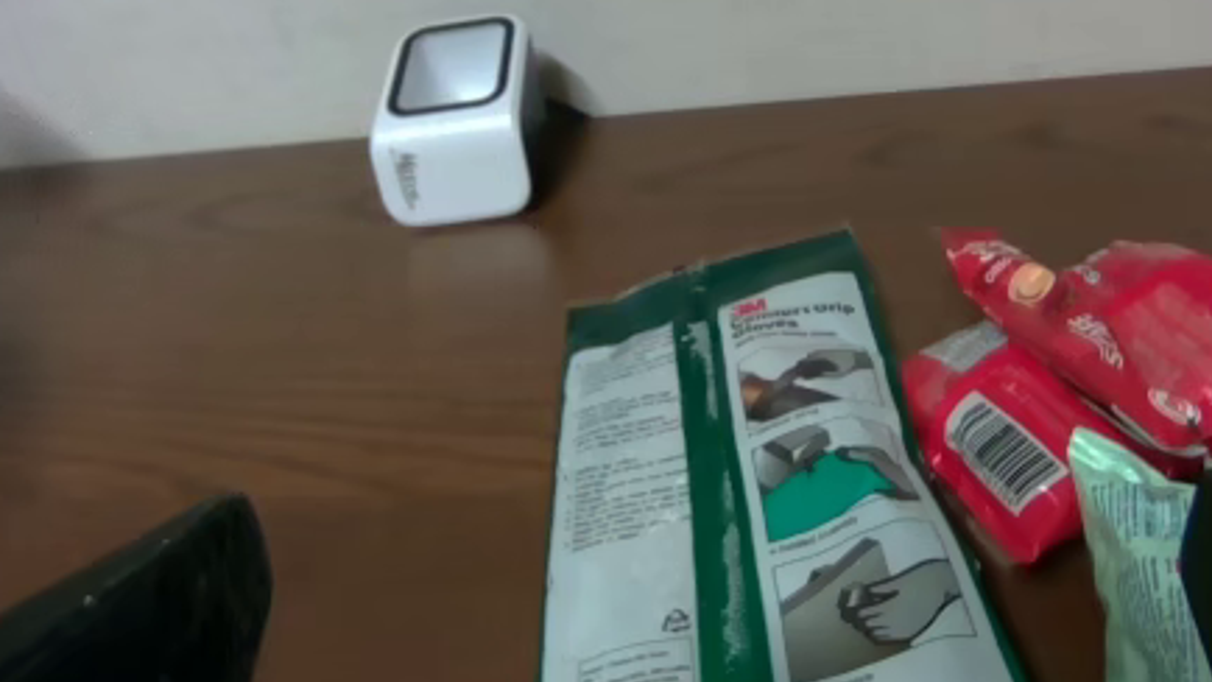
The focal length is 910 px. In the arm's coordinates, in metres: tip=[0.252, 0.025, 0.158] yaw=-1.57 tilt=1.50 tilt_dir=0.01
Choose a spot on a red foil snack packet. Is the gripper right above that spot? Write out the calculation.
Red foil snack packet: pixel (1001, 415)
Going straight down, the gripper lands: below the picture
Gap right in the picture: about 0.073 m
Gap up in the picture: about 0.160 m
Picture right, in the arm's axes = (cos(yaw), sin(yaw)) = (cos(-1.57), sin(-1.57)) = (0.001, -1.000)
Picture up, in the arm's axes = (-sin(yaw), cos(yaw)) = (1.000, 0.001)
Move = gap right * picture right + gap up * picture up = 0.073 * (0.001, -1.000) + 0.160 * (1.000, 0.001) = (0.160, -0.073) m
Target = tip + move = (0.252, 0.025) + (0.160, -0.073) = (0.412, -0.048) m
Distance to move = sqrt(0.160^2 + (-0.073)^2) = 0.176 m
Lined up (within 0.02 m)? 0.176 >= 0.02, so no
